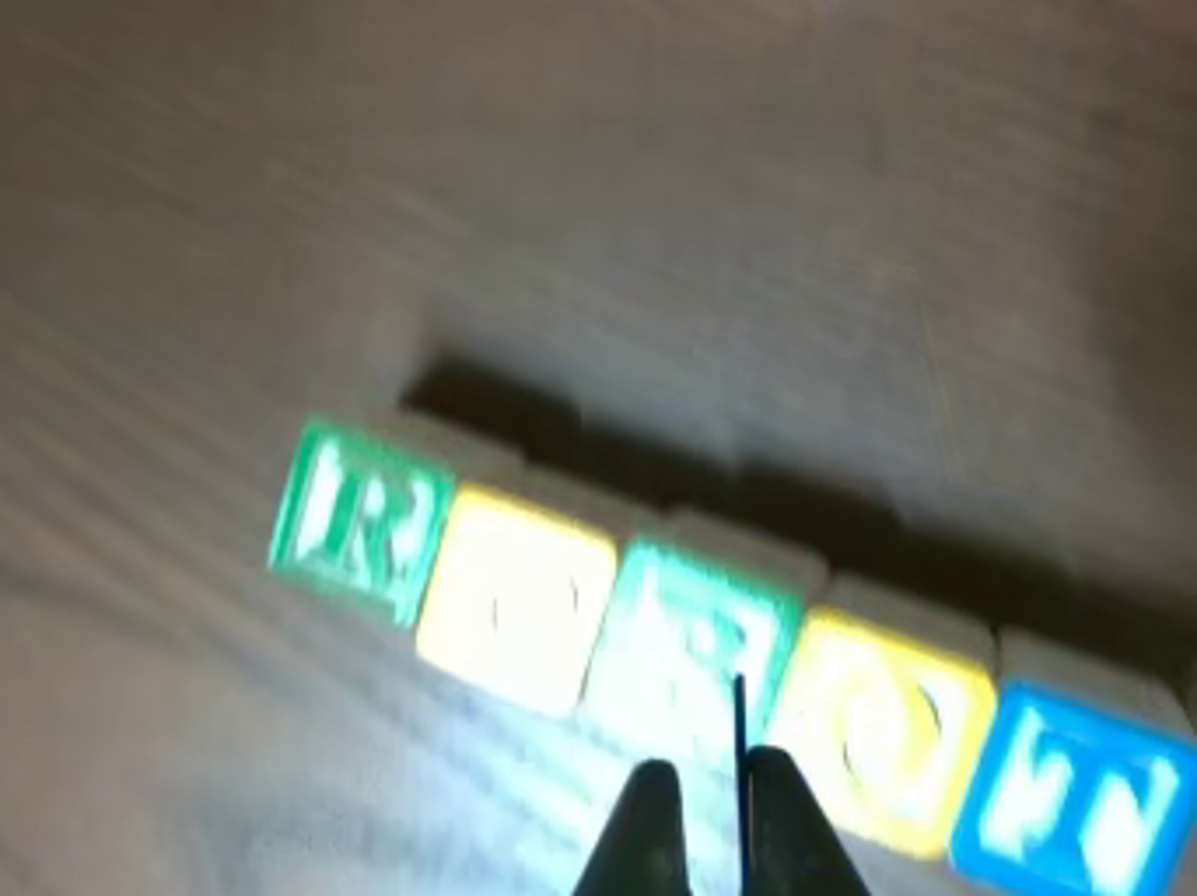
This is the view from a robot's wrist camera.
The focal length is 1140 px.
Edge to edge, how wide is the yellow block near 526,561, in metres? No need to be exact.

0.03

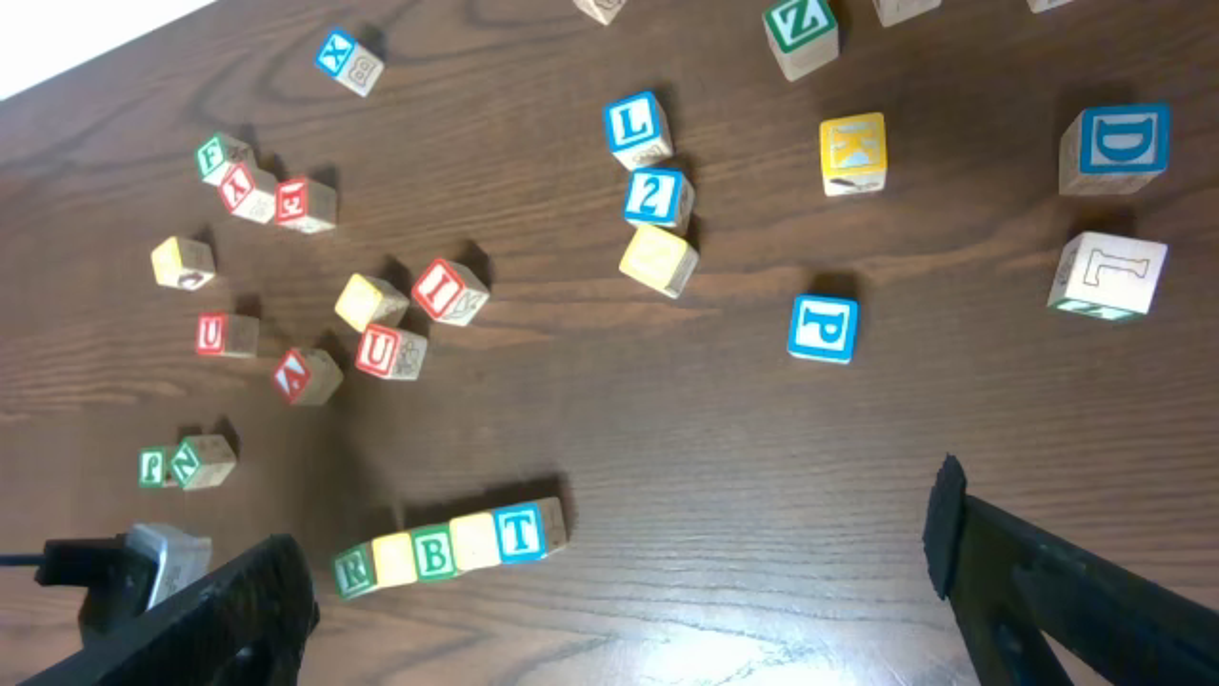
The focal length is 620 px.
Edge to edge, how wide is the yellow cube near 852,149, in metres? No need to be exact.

0.03

